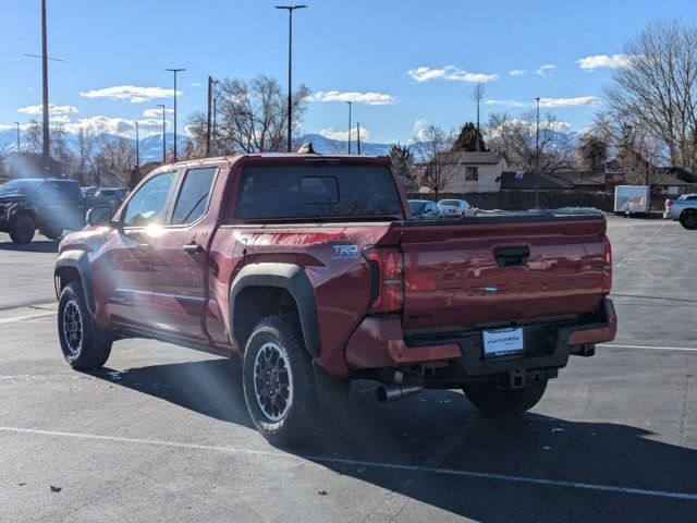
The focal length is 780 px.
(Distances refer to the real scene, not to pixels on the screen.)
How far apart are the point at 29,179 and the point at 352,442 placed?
23439 millimetres

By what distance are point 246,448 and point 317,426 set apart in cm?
53

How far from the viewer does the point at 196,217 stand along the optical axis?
6.16 m

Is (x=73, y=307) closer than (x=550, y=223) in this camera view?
No

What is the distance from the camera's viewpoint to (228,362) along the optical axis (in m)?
8.13

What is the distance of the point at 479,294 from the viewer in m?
4.71

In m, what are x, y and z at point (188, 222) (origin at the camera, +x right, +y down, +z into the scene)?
(-1.27, -0.31, 6.22)

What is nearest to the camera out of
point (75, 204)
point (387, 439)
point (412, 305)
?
point (412, 305)

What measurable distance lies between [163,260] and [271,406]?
1.66 meters

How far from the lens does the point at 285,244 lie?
500 cm

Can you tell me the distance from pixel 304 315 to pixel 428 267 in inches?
33.9

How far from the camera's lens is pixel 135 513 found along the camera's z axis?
4.14m

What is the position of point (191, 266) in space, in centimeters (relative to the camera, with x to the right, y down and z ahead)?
(-120, 4, 598)

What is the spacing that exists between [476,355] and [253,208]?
2.23 metres

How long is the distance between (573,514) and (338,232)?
2040 millimetres

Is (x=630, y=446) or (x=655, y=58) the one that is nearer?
(x=630, y=446)

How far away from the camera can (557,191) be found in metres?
79.1

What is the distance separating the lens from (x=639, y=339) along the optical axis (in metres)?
9.21

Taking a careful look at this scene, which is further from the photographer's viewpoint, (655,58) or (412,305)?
(655,58)

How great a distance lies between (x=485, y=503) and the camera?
4.26m

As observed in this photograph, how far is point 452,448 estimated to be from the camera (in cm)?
527

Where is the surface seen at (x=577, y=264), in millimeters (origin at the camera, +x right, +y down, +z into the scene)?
(1492, 18, 5098)

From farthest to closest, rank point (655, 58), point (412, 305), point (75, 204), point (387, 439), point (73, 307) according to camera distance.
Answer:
point (655, 58) → point (75, 204) → point (73, 307) → point (387, 439) → point (412, 305)
